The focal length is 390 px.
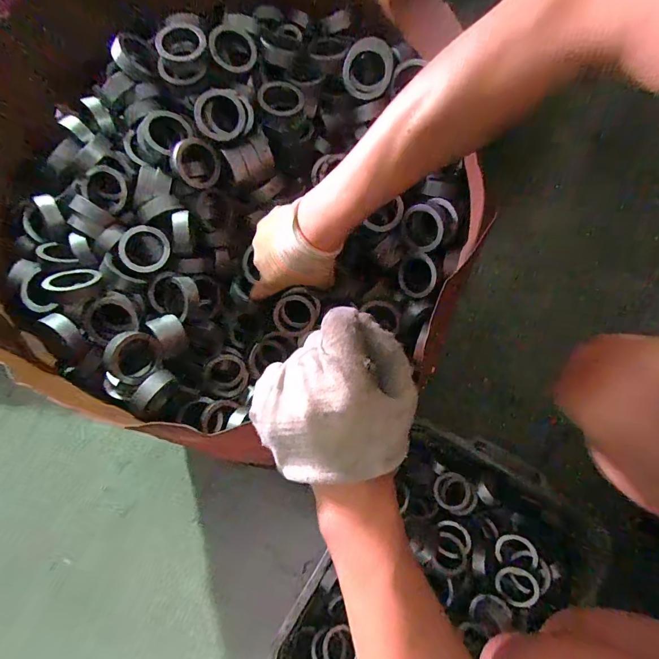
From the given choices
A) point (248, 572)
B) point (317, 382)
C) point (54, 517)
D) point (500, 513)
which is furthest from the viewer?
point (54, 517)

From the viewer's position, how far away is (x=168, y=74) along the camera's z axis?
1.405 feet

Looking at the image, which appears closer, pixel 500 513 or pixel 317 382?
pixel 317 382

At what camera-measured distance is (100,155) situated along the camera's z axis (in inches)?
16.69

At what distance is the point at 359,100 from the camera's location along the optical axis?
44.3 centimetres

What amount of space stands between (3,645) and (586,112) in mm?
1077

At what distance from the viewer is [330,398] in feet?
0.68

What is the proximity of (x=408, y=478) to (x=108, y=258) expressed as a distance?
498mm

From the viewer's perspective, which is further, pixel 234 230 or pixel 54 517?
pixel 54 517

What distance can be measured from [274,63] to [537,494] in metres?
0.65

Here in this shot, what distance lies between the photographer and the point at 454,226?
424 mm

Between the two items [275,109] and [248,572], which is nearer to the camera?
[275,109]

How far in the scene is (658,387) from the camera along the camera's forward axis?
0.32 meters

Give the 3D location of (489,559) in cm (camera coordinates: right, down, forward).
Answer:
(22.1, 31.7, 53.5)

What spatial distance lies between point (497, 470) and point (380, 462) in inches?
16.59

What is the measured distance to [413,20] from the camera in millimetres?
427

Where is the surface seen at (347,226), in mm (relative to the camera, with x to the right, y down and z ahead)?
(16, -91, 342)

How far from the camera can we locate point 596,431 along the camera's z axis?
343 mm

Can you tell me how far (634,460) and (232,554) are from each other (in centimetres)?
63.0

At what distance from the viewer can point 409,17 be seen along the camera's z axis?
428 mm

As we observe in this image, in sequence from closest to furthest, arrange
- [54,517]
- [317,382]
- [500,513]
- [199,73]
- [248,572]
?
[317,382] → [199,73] → [500,513] → [248,572] → [54,517]

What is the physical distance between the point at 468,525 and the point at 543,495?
0.11 meters

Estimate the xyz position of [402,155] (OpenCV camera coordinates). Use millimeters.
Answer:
(54, -130, 291)
